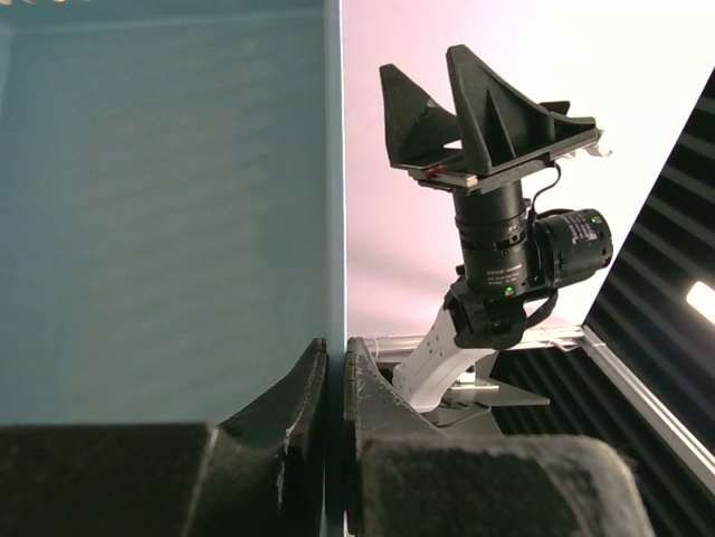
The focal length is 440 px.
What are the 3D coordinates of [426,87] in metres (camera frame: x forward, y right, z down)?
(0.635, 0.093, -0.271)

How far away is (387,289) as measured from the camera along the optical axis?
0.866 meters

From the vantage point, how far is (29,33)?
233 mm

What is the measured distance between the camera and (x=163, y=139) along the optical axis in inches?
8.81

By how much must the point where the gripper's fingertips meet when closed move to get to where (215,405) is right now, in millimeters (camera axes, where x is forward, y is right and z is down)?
(51, -60, 36)

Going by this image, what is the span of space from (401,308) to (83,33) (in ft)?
2.422

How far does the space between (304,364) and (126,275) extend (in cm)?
14.2

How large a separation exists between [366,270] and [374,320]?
13.6 cm

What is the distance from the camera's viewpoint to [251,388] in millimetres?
200

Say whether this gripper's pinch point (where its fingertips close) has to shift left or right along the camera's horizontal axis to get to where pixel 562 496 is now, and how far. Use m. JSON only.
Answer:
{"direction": "right", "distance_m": 0.022}

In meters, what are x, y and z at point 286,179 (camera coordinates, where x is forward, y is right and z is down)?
(0.217, -0.038, -0.046)

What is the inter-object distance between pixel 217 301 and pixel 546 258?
0.287 m

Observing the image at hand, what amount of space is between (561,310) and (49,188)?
0.959 m

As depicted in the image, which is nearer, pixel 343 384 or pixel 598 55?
pixel 343 384

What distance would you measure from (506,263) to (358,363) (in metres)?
0.286

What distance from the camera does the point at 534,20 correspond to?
1.965ft

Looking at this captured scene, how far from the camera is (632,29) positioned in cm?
61.6

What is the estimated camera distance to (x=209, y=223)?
0.215 meters

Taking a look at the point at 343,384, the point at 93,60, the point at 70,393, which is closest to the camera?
the point at 343,384

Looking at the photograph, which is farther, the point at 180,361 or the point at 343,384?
the point at 180,361

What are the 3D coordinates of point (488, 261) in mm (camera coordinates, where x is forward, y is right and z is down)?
(371, 107, -10)

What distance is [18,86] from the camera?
22.8 centimetres

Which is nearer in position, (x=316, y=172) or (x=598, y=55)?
(x=316, y=172)

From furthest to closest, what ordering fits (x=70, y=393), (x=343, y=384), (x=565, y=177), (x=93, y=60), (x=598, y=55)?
(x=565, y=177) > (x=598, y=55) > (x=93, y=60) > (x=70, y=393) > (x=343, y=384)

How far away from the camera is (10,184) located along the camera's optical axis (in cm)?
22.0

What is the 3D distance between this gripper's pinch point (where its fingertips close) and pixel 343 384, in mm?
41

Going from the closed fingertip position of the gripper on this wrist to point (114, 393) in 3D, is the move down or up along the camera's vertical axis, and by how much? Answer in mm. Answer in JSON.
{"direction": "down", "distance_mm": 32}
